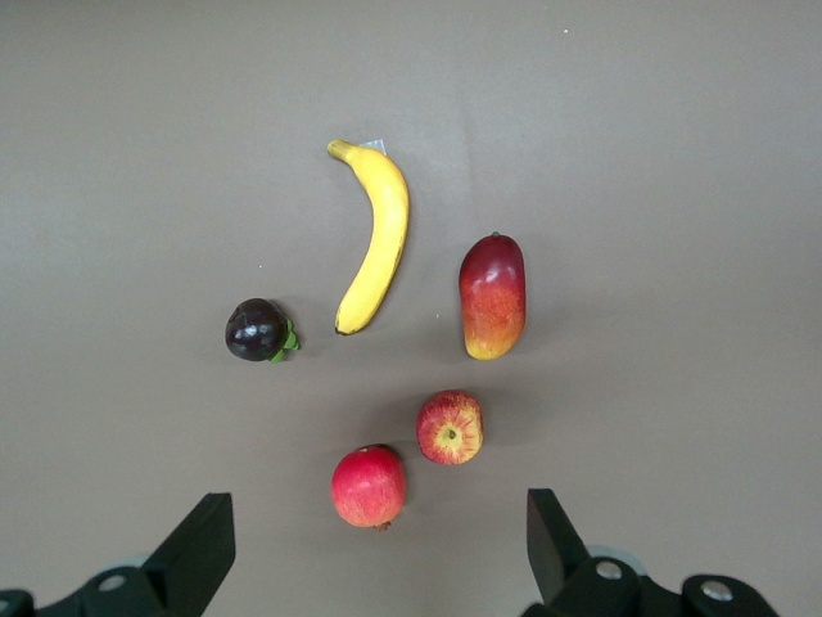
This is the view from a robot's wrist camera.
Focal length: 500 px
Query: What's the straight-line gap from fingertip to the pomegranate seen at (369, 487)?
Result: 0.345 meters
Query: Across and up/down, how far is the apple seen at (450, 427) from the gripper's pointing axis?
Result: right: 0.043 meters / down: 0.072 meters
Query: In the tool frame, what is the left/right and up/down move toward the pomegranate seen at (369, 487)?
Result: left: 0.035 meters / down: 0.137 meters
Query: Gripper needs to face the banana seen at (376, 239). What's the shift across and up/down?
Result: left: 0.027 meters / up: 0.105 meters
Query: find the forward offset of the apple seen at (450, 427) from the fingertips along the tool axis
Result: 0.305 meters
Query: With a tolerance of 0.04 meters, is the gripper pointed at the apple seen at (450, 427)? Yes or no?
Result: no
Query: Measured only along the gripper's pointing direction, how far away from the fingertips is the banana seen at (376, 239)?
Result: 0.322 meters
